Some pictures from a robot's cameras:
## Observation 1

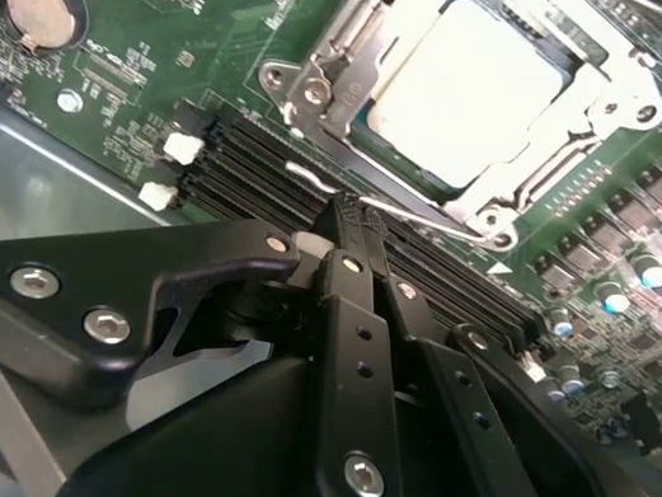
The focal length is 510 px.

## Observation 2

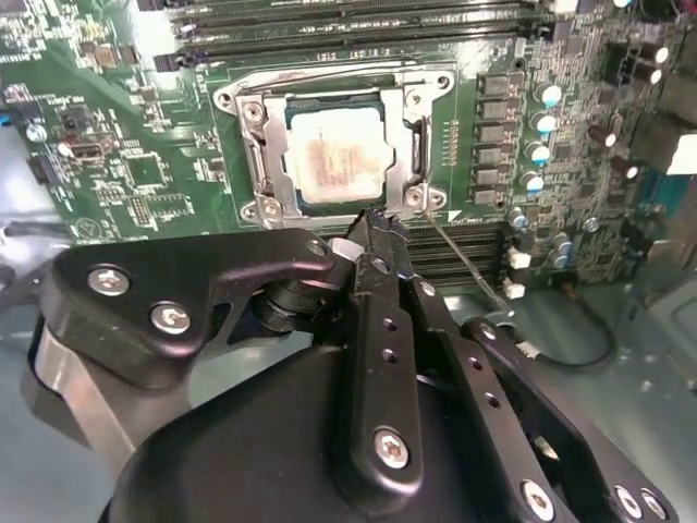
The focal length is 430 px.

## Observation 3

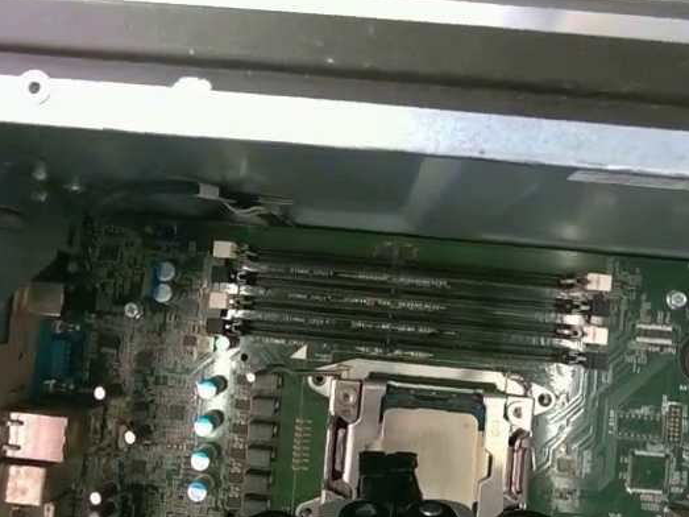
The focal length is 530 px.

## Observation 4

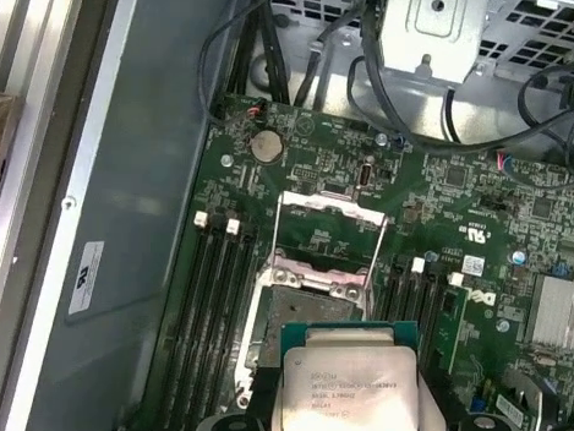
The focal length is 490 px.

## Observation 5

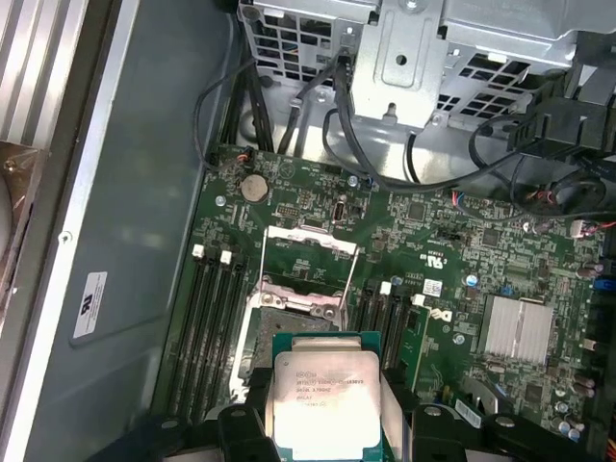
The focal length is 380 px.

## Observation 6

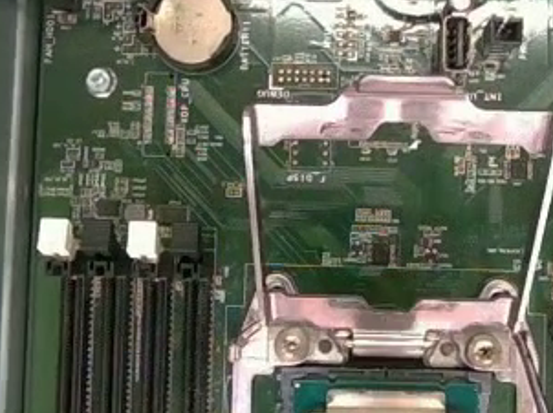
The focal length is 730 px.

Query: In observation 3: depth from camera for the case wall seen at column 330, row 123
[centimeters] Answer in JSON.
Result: {"answer_cm": 7.4}
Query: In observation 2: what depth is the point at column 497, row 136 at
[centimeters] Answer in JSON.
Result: {"answer_cm": 19.1}
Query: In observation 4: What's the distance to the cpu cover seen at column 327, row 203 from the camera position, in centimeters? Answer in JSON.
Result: {"answer_cm": 26.6}
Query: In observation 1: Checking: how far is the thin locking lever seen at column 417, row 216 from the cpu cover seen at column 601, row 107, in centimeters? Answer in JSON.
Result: {"answer_cm": 6.2}
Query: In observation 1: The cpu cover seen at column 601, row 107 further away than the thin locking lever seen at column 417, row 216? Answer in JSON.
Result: {"answer": false}
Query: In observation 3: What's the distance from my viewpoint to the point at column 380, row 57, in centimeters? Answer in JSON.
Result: {"answer_cm": 7.3}
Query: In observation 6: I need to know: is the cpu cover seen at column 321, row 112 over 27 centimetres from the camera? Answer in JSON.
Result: {"answer": false}
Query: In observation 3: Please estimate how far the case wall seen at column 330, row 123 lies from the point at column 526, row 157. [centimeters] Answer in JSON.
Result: {"answer_cm": 2.8}
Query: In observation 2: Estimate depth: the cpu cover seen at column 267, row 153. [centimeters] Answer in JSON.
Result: {"answer_cm": 19.3}
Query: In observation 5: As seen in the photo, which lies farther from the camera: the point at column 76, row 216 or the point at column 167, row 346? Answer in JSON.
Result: {"answer": "point at column 167, row 346"}
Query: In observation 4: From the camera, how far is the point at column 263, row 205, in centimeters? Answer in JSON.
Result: {"answer_cm": 31.4}
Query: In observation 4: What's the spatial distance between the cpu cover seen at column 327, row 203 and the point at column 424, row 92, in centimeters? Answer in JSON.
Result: {"answer_cm": 11.8}
